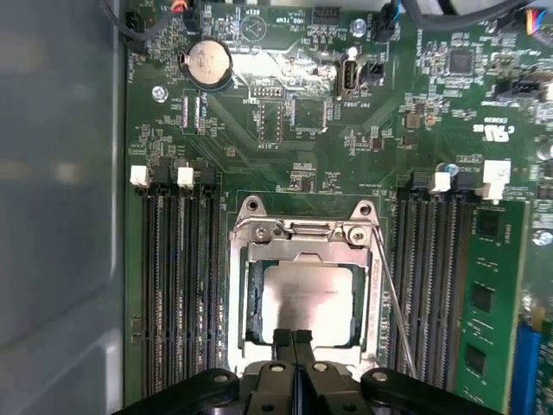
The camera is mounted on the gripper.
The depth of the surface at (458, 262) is 17 centimeters.
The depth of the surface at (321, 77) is 17 centimeters.
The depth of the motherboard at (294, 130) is 17 centimeters.
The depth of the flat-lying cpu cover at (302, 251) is 16 centimeters.
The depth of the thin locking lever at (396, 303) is 17 centimeters.
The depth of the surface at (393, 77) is 17 centimeters.
